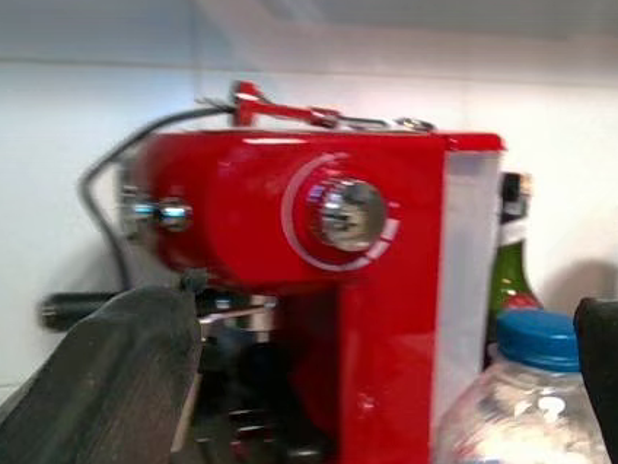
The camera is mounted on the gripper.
**Question:** depth of the spot at [366, 256]
Tell me briefly.
**Answer:** It's roughly 37 centimetres from the lens.

**Question:** What depth would a depth sensor at the camera report for the spot at [398, 396]? Tell me briefly.
**Answer:** Roughly 40 centimetres.

**Question:** Which sits closer to the camera, the spot at [171, 331] or the spot at [293, 232], in this frame? Tell me briefly.
**Answer:** The spot at [171, 331] is in front.

**Question:** depth from camera for the spot at [13, 439]
Tell me briefly.
**Answer:** 6 centimetres.

**Question:** Need depth of the spot at [321, 212] from the camera. Tell me briefly.
**Answer:** Close to 35 centimetres.

